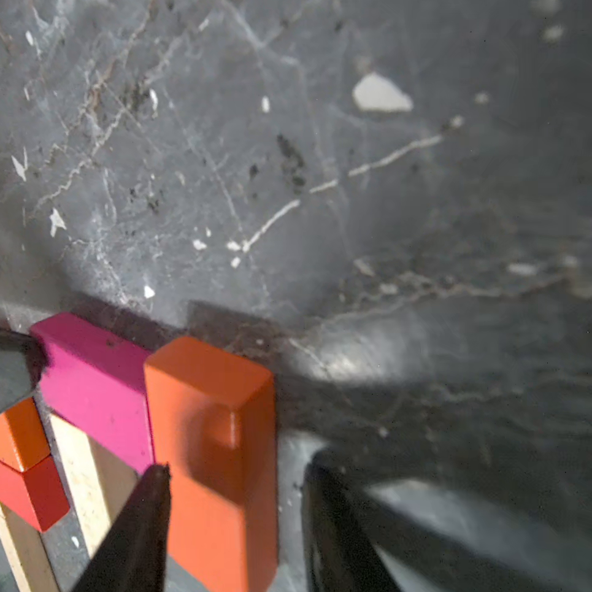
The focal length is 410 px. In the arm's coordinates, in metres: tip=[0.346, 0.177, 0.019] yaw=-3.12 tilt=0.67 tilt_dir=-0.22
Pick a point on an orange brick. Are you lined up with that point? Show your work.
Orange brick: at (215, 422)
Spot straight below the gripper: (244, 485)
Error right in the image ≈ -0.006 m
Error up in the image ≈ 0.015 m
Image right, in the arm's axes = (cos(yaw), sin(yaw)) = (cos(-3.12), sin(-3.12)) = (-1.000, -0.022)
Image up, in the arm's axes = (-sin(yaw), cos(yaw)) = (0.022, -1.000)
Move = error right · image right + error up · image up = -0.006 · (-1.000, -0.022) + 0.015 · (0.022, -1.000) = (0.006, -0.015) m
Target = tip + move = (0.346, 0.177) + (0.006, -0.015) = (0.352, 0.162) m
Length of the move = √(0.006² + (-0.015)²) = 0.016 m
Lined up (within 0.02 m)? 0.016 < 0.02, so yes
